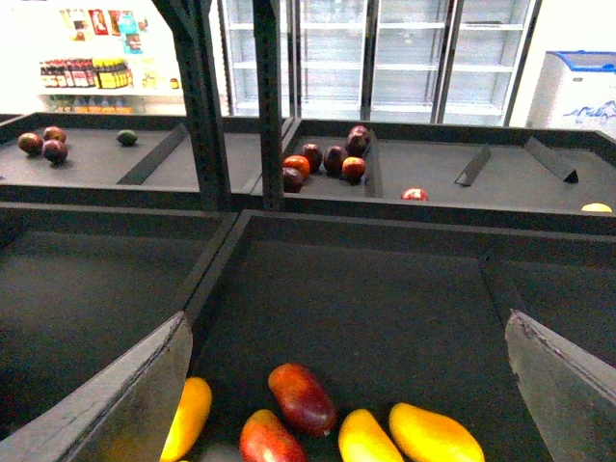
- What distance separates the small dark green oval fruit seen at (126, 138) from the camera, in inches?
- That's 58.8 in.
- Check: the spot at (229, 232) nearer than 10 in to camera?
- Nope.
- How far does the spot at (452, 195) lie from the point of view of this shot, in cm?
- I'd estimate 109.2 cm.
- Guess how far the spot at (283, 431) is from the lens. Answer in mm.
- The camera is 467 mm from the spot at (283, 431).
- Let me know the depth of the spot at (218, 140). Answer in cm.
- Roughly 87.6 cm.
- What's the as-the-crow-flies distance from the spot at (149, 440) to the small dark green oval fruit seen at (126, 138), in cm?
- roughly 161.8 cm
